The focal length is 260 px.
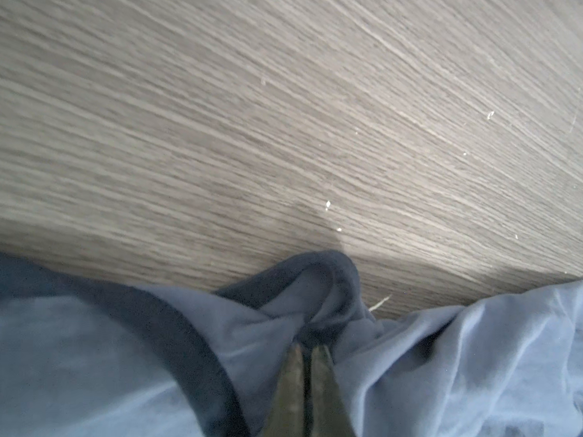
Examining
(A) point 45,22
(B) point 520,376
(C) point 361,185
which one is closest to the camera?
(A) point 45,22

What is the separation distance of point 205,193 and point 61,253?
0.162 feet

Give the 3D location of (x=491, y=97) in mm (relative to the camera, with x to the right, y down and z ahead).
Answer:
(113, -64, 145)

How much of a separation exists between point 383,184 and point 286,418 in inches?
3.90

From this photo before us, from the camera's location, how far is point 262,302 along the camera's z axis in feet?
0.370

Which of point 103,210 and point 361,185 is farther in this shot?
point 361,185

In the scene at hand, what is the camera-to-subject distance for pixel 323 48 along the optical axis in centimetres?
11.1

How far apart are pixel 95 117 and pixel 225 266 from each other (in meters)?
0.065

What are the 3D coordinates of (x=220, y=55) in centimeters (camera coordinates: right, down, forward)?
(-2.6, -5.7, 9.9)

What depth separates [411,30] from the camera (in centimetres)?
12.4

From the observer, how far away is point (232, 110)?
0.333ft

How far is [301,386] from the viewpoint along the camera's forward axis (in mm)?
75

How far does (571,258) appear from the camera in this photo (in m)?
0.185

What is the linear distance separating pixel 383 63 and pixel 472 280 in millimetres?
125

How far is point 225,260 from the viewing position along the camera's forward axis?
0.349 ft

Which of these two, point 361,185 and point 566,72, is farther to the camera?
point 566,72

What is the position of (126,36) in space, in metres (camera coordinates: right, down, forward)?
(-0.055, -0.057, 0.089)

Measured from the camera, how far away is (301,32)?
0.107 m

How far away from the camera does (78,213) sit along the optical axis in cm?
8.9

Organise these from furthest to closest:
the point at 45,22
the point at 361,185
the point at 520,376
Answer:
the point at 520,376, the point at 361,185, the point at 45,22

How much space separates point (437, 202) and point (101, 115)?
0.152m

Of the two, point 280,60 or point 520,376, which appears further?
point 520,376

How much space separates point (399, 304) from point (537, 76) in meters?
0.157
